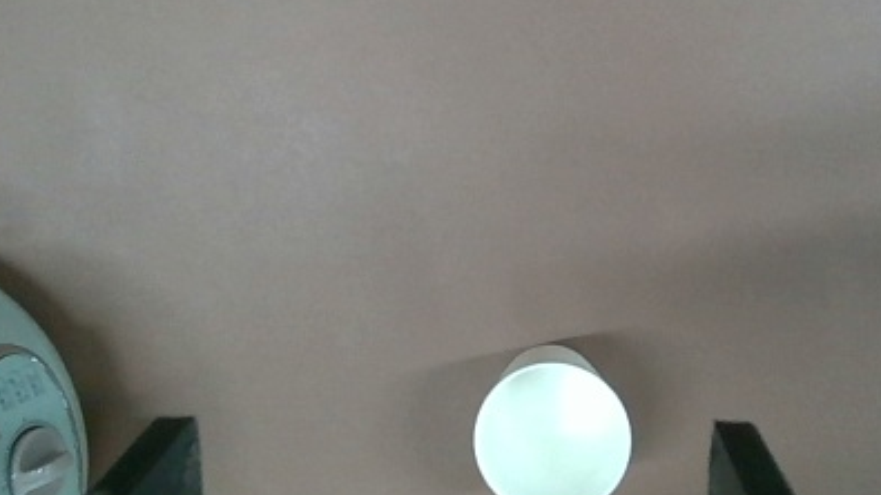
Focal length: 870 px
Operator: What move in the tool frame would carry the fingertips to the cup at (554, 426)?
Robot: 3.2 cm to the right / 10.0 cm down / 25.0 cm forward
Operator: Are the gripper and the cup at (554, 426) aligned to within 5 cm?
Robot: No
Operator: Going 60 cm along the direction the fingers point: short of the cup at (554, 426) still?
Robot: No
